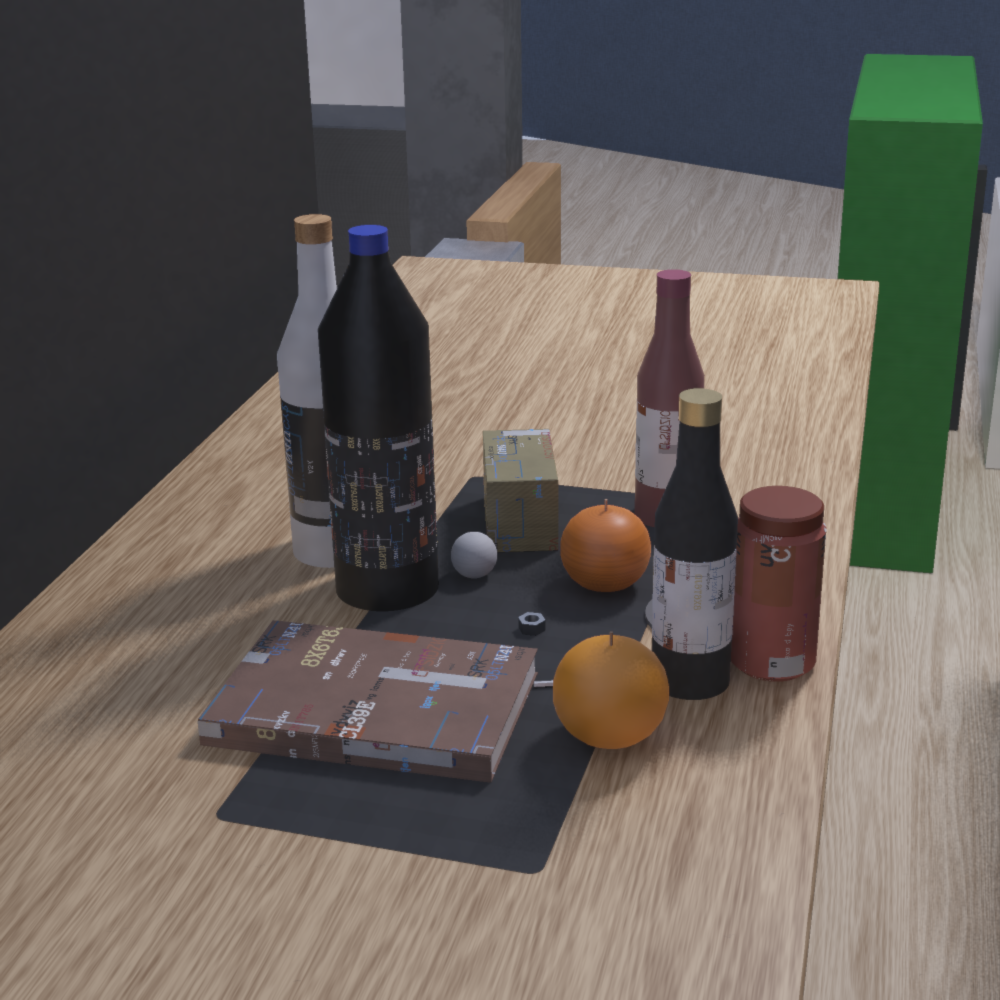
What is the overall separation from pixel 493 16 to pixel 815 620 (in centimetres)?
191.5

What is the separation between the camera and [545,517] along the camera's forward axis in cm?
138.6

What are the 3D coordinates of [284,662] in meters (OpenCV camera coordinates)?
(-0.163, 0.123, 1.191)

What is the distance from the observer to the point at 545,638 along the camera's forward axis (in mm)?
1260

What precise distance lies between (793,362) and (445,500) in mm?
536

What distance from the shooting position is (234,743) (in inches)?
44.17

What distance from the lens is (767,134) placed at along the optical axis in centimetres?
511.1

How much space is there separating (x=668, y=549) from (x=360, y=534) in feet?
0.91

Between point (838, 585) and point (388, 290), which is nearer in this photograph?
point (388, 290)

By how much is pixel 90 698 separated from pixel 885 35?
412.8 centimetres

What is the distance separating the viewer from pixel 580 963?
0.92m

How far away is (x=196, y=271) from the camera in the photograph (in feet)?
6.21

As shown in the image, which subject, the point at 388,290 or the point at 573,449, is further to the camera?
the point at 573,449

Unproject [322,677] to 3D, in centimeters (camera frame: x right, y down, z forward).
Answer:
(-13.2, 13.2, 117.0)

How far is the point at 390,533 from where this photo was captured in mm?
1276

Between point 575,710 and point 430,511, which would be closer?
point 575,710

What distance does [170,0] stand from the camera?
1.76 meters
